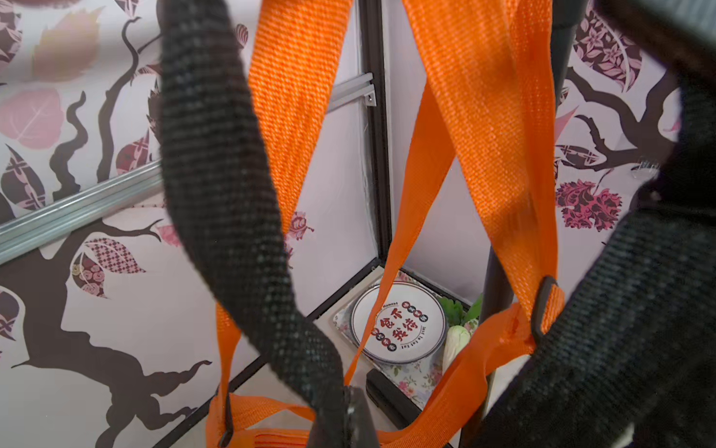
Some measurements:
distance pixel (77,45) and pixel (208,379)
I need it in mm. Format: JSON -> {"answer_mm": 550}
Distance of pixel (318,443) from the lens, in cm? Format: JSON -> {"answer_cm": 7.0}
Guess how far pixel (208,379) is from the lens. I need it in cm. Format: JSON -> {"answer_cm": 61.8}
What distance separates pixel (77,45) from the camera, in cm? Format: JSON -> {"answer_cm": 33.8}
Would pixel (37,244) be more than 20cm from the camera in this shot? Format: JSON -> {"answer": true}
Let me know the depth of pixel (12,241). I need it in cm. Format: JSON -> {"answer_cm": 32.9}
